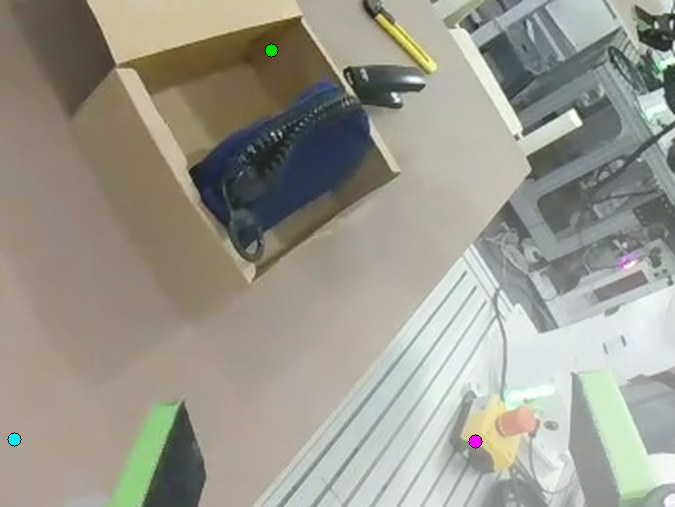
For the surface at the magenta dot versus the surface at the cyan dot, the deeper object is the surface at the magenta dot.
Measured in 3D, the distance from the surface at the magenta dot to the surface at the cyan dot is 63.6 centimeters.
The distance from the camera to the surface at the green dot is 66.6 centimeters.
